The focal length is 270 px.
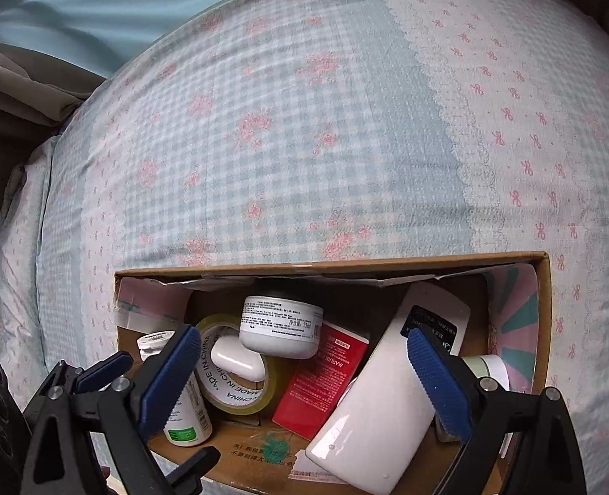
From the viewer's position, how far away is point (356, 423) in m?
0.139

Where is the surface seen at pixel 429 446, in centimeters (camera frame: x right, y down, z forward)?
(9.8, 15.2, 14.2)

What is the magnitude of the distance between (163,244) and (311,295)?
186mm

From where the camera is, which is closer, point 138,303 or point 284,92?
point 138,303

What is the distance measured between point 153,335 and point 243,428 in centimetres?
12.3

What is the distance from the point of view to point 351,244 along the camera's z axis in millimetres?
213

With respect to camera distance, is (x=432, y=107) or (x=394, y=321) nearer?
(x=394, y=321)

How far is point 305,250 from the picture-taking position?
8.82 inches

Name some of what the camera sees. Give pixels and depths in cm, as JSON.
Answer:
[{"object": "box", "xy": [258, 474], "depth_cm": 14.1}, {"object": "jar", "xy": [280, 325], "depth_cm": 15.3}, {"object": "checked floral bedsheet", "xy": [302, 132], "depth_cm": 23.7}]

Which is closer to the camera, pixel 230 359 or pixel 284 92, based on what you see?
pixel 230 359

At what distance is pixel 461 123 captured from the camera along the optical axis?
0.191m

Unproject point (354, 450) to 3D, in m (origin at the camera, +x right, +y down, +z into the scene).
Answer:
(0.033, 0.131, 0.131)

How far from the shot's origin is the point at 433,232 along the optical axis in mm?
193

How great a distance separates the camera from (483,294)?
174 mm

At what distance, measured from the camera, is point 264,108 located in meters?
0.254

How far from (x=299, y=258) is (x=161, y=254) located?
17.2 cm

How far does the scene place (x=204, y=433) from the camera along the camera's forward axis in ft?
0.584

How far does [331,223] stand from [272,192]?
6.5 cm
